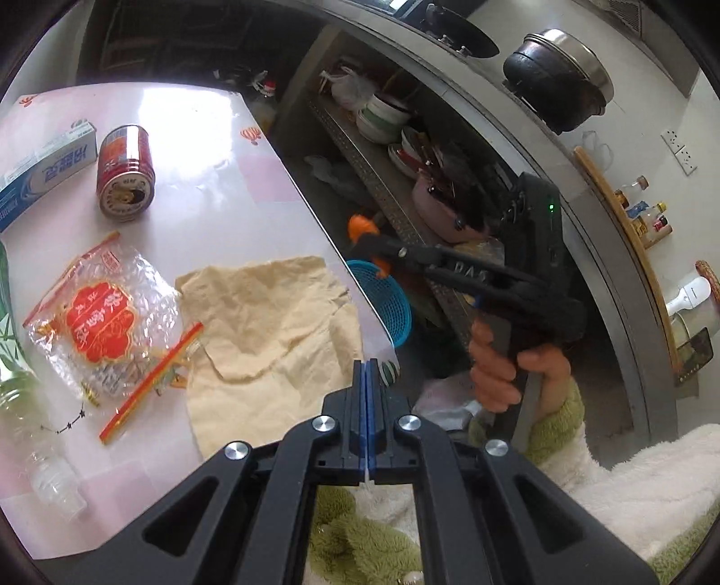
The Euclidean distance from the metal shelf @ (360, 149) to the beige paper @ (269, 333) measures 70.4 centimeters.
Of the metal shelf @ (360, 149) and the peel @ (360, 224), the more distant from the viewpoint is the metal shelf.
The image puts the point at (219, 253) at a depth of 22.4 centimeters.
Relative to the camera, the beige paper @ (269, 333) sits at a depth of 20.7 centimeters.
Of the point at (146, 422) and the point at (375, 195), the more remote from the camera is the point at (375, 195).
